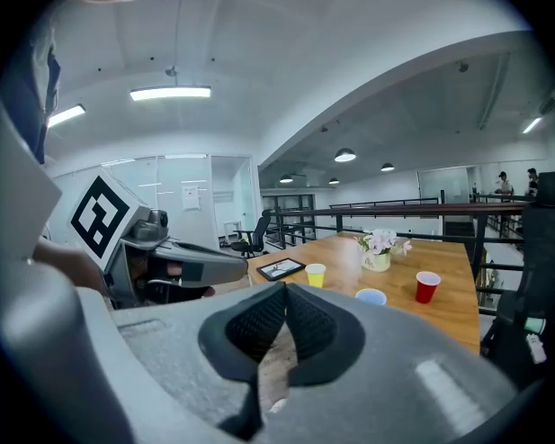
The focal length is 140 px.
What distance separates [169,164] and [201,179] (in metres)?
0.763

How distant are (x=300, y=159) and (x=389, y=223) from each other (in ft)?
15.276

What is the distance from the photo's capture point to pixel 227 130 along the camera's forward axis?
2698 millimetres

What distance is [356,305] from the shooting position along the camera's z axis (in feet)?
0.213

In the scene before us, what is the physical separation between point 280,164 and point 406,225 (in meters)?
5.733

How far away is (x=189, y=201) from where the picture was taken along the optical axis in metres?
2.519

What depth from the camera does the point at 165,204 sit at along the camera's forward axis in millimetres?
2291

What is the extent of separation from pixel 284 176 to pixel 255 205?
2651 millimetres

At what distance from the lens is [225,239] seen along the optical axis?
4.787m

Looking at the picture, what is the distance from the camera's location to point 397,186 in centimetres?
432.4

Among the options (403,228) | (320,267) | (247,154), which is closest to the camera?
(320,267)

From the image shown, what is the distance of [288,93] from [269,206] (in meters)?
4.870

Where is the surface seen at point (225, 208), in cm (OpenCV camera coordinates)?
(-181.9, -46.0, 457.4)

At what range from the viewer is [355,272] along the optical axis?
528mm

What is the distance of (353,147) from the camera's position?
417.2 cm

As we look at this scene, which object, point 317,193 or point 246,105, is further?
point 317,193

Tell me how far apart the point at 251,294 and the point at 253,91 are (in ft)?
10.632

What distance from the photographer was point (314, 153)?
188.86 inches

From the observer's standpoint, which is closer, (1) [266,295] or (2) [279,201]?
(1) [266,295]

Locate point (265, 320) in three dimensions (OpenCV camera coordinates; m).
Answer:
(-0.009, 0.068, 0.083)

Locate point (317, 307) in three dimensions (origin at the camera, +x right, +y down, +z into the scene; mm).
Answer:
(24, 51, 72)

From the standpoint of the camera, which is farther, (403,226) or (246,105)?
(403,226)

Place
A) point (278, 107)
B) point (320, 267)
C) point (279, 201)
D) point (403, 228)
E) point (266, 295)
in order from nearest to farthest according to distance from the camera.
1. point (266, 295)
2. point (320, 267)
3. point (278, 107)
4. point (403, 228)
5. point (279, 201)
